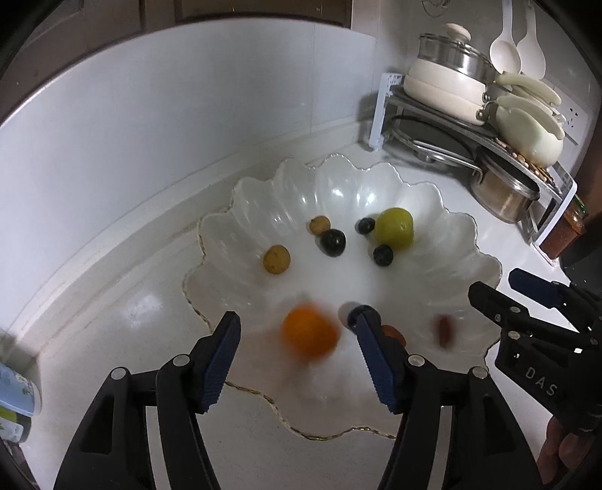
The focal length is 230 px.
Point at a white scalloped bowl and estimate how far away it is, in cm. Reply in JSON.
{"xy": [324, 398], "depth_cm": 13.9}
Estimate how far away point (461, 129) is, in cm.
26.2
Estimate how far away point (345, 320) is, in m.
0.201
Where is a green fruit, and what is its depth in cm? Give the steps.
Pixel: (394, 228)
Edge pixels: (393, 207), (393, 249)
Size in pixels = 249 − 207 = 42 px
True size ≈ 4.4 cm
Distance = focal length × true size ÷ size in pixels = 230 × 4.4 ÷ 42 = 24.1 cm
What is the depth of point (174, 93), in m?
0.169
